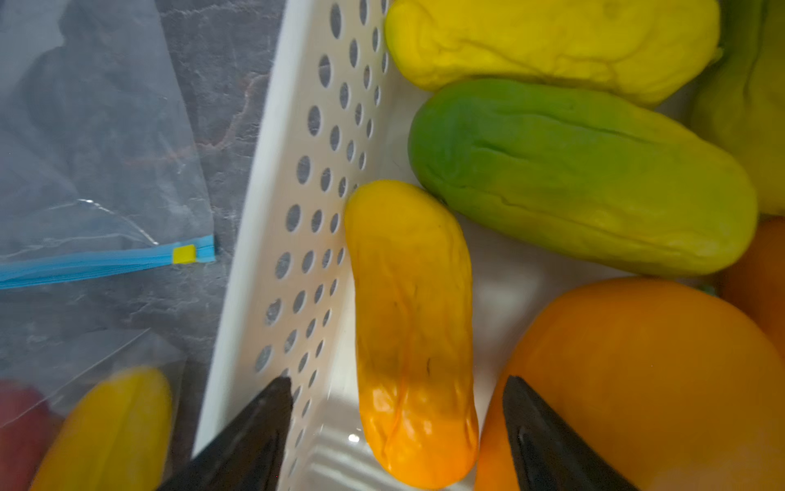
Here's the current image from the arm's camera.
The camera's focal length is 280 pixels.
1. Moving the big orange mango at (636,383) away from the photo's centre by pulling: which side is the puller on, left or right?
right
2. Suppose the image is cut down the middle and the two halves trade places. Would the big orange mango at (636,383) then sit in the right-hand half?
no
